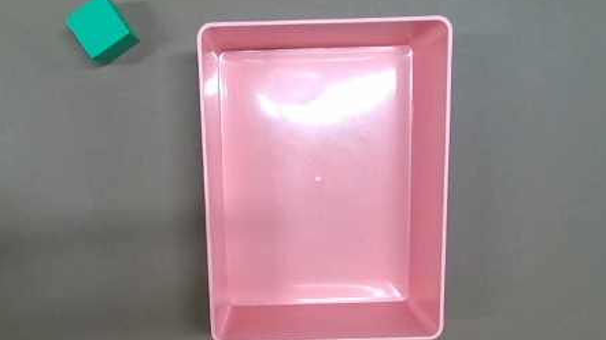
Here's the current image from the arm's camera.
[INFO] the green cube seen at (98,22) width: 53 mm.
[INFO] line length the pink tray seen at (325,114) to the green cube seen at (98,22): 263 mm.
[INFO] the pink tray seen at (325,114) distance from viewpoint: 609 mm.
